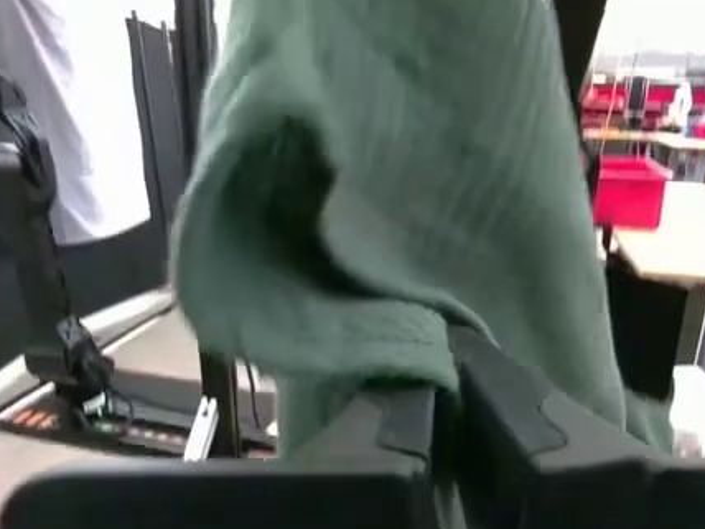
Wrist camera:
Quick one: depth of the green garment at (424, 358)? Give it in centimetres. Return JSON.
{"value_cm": 8.8}
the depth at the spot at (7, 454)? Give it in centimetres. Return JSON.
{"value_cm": 220.5}
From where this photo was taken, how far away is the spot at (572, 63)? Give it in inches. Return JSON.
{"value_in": 14.9}
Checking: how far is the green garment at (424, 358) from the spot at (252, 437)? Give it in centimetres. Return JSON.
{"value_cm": 71.0}
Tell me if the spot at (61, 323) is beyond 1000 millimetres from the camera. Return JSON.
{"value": false}
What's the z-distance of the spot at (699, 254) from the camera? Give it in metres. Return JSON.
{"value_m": 1.676}
